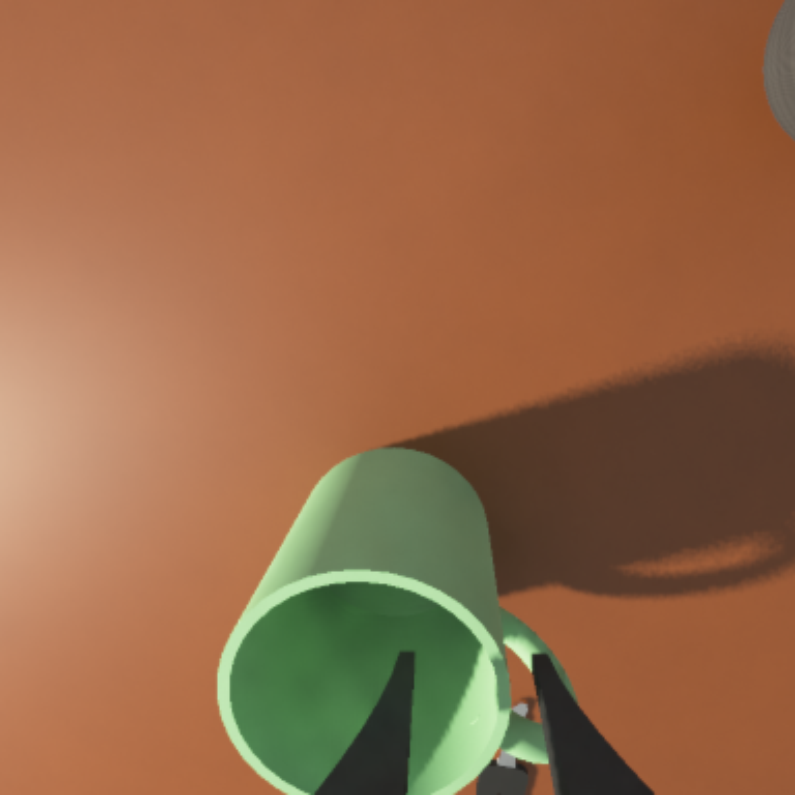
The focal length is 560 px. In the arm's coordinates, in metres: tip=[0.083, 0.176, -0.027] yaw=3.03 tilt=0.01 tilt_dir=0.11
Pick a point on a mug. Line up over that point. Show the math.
Mug: pixel (361, 630)
Going straight down, the gripper lands at: (466, 549)
Gap right in the picture ≈ -0.039 m
Gap up in the picture ≈ -0.028 m
Picture right, in the arm's axes = (cos(yaw), sin(yaw)) = (cos(3.03), sin(3.03)) = (-0.994, 0.111)
Picture up, in the arm's axes = (-sin(yaw), cos(yaw)) = (-0.111, -0.994)
Move = gap right × picture right + gap up × picture up = -0.039 × (-0.994, 0.111) + (-0.028) × (-0.111, -0.994) = (0.042, 0.024) m
New position = tip + move = (0.083, 0.176) + (0.042, 0.024) = (0.125, 0.200) m
Distance to move = √(0.042² + 0.024²) = 0.048 m
Already lined up (within 0.02 m)? 0.048 ≥ 0.02, so no
